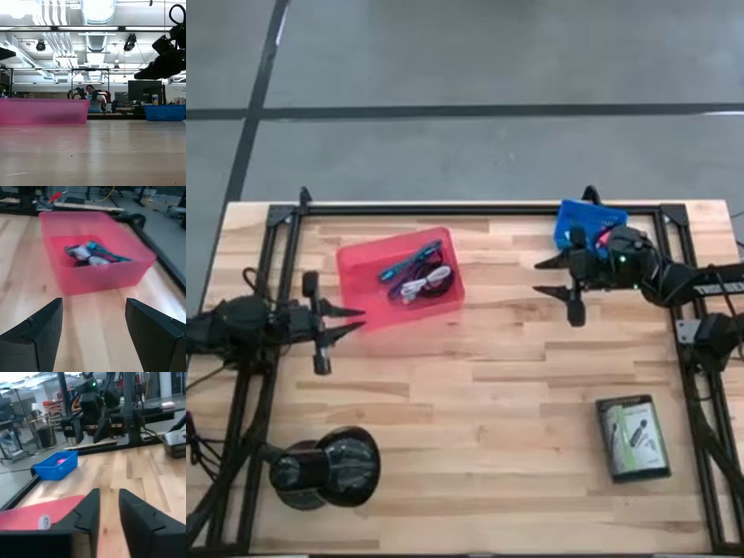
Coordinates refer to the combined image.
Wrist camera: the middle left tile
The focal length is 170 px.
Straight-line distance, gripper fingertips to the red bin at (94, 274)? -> 7 inches
